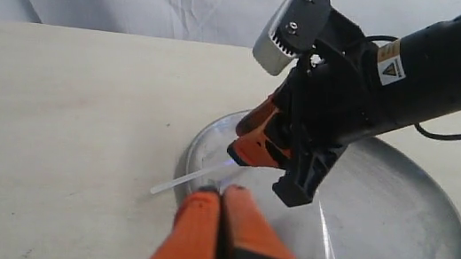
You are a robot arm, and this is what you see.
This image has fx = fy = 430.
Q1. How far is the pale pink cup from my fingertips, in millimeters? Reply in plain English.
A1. This image doesn't seem to have a pale pink cup in it.

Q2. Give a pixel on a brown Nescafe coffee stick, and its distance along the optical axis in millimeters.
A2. I can't answer that: there isn't a brown Nescafe coffee stick in the photo.

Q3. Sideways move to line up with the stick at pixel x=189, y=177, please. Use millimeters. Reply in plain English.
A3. About 28 millimetres to the left, I think.

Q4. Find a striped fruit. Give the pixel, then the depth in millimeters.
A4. I don't see the striped fruit anywhere in the frame.

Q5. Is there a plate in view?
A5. yes

